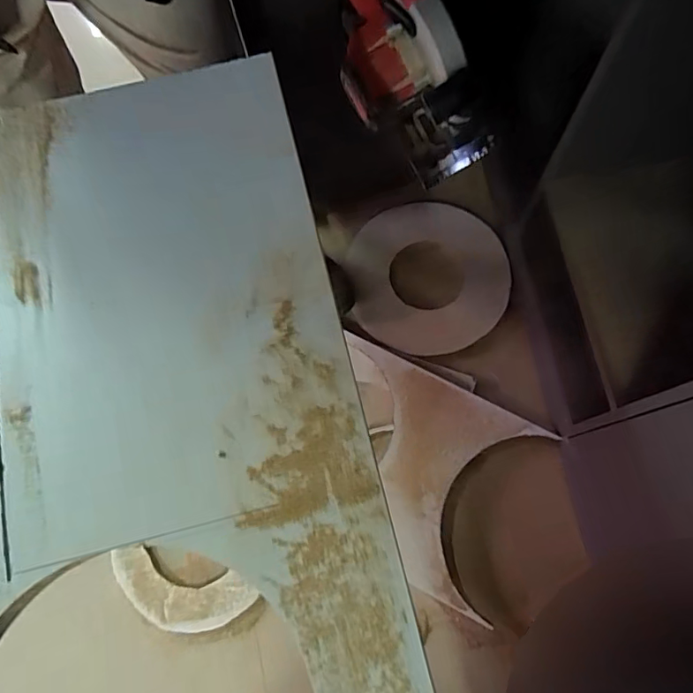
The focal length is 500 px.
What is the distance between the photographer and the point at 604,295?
0.77 m

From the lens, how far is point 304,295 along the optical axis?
30.2 centimetres

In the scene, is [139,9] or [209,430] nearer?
[209,430]

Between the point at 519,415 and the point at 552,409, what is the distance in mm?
66

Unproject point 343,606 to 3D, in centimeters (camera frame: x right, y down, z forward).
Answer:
(-0.1, 13.5, 25.2)

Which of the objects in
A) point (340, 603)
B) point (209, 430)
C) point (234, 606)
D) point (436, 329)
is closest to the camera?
point (340, 603)

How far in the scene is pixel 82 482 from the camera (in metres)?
0.28

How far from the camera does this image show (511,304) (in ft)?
3.60

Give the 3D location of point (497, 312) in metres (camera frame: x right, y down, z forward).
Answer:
(0.343, -0.075, 1.109)

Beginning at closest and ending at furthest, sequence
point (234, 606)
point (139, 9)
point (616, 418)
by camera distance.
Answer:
point (139, 9), point (616, 418), point (234, 606)

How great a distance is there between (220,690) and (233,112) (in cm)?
106.2

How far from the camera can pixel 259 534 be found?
0.27 m

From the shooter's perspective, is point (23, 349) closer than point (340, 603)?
No

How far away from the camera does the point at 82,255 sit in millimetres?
319

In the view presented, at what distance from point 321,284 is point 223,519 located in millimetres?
145

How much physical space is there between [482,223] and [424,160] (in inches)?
24.45

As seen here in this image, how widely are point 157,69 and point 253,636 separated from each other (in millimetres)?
961

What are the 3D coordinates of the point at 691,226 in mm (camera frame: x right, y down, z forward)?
(581, -200, 817)

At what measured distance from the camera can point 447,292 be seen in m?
1.17

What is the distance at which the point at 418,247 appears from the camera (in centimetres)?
120.0

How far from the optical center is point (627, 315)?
0.75 metres

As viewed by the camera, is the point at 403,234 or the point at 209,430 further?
the point at 403,234

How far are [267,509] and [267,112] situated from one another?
25.3 cm
